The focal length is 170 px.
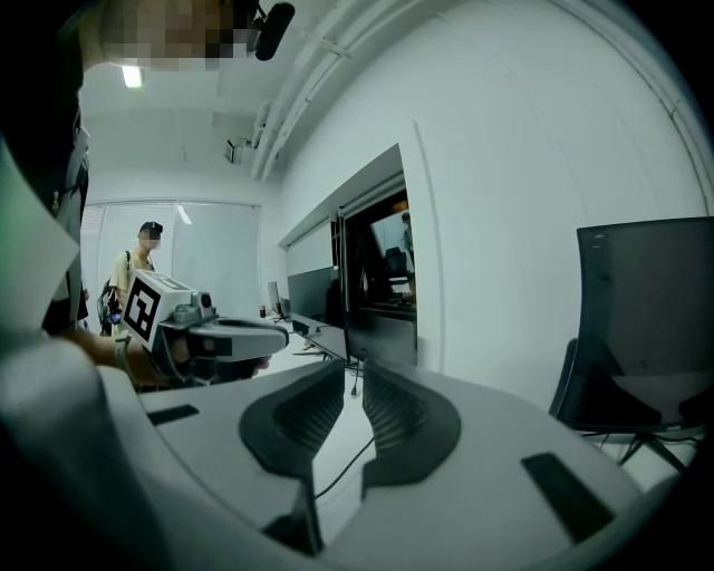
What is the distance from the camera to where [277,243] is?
2330mm

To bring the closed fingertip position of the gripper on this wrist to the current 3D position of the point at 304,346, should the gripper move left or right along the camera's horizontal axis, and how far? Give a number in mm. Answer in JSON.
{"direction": "left", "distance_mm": 334}

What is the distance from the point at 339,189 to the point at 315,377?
1180 millimetres

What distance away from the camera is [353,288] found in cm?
139.7

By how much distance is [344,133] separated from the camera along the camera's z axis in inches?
38.50

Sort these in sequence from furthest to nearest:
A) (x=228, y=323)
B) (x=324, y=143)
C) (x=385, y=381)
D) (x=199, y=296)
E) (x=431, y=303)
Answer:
(x=324, y=143), (x=431, y=303), (x=199, y=296), (x=228, y=323), (x=385, y=381)

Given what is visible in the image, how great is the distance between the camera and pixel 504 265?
1.314 feet

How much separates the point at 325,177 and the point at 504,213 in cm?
120.8

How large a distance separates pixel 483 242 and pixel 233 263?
2.612 metres

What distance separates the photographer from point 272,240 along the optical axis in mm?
2341

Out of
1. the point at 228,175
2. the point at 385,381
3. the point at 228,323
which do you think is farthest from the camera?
the point at 228,175

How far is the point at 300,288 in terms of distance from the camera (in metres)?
0.909

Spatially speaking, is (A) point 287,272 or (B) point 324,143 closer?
(B) point 324,143

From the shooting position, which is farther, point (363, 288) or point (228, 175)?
point (228, 175)

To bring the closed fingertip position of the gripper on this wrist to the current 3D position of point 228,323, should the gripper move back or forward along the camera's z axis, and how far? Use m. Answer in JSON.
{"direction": "forward", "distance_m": 0.089}

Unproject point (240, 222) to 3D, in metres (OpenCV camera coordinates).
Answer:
(-1.641, -0.842, 2.074)

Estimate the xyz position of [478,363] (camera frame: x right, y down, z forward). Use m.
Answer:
(0.406, 0.271, 0.455)

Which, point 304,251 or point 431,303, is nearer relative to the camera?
point 431,303

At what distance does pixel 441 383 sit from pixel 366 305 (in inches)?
51.57

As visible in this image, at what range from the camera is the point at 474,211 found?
0.459m

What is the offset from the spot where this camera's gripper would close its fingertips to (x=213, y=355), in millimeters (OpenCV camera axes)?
(-140, 24, 30)

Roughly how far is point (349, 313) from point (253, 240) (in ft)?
6.929

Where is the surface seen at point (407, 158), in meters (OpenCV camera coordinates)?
(0.226, -0.529, 0.618)

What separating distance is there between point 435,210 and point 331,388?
0.656 m

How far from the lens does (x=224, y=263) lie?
77.13 inches

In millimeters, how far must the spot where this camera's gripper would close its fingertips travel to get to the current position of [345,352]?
547

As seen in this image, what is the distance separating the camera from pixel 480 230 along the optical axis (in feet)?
1.484
